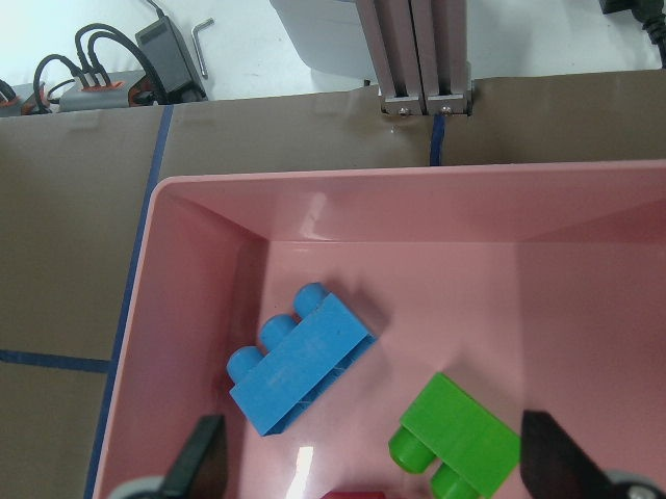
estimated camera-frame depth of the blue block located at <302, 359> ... 31.1 cm
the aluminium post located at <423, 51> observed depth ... 30.7 cm
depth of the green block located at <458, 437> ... 27.3 cm
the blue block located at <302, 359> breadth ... 6.0 cm
